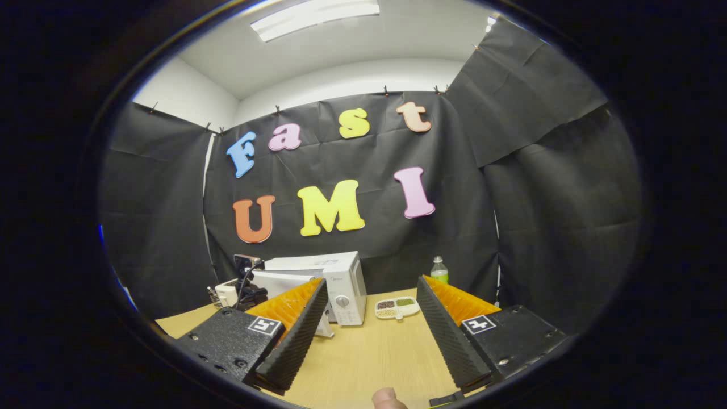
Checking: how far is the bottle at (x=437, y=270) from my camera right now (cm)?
It's roughly 55.6 centimetres from the lens.
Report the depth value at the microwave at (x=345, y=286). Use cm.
The microwave at (x=345, y=286) sits about 49.3 centimetres away.
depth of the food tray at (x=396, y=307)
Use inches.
Estimated at 23.1 inches.
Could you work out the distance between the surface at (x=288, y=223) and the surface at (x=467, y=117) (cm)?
Somewhere around 132.5 centimetres.
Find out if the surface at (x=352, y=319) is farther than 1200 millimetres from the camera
no
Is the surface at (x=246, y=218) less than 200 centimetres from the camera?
yes
